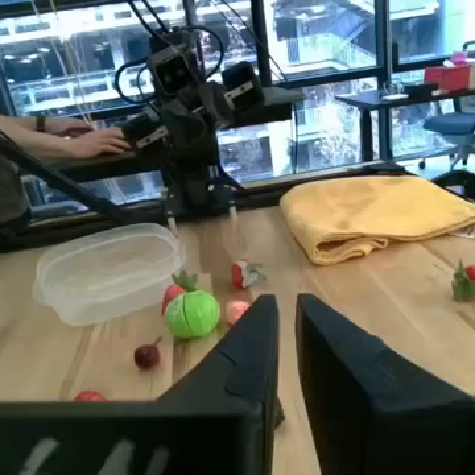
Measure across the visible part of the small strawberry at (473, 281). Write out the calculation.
Real span ≈ 3.3 cm
Edge pixels: (473, 265), (473, 300)
Span in the image = 300 - 265 = 35 px
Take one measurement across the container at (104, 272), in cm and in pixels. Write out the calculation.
Real span ≈ 19.3 cm
Edge pixels: (36, 297), (184, 249)
Span in the image = sqrt((184 - 36)^2 + (297 - 249)^2) = 156 px
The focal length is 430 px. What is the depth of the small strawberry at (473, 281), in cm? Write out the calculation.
Distance = focal length * real span / span in the image = 430 * 3.3 / 35 = 40.5 cm
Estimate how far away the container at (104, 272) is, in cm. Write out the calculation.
Distance = focal length * real span / span in the image = 430 * 19.3 / 156 = 53.2 cm
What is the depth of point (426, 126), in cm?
335.1
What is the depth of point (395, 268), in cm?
48.6
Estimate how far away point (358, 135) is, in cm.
345.1
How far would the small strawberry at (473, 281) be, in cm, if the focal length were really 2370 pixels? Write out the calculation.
Distance = focal length * real span / span in the image = 2370 * 3.3 / 35 = 223.5 cm
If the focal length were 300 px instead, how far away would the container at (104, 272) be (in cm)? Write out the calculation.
Distance = focal length * real span / span in the image = 300 * 19.3 / 156 = 37.1 cm
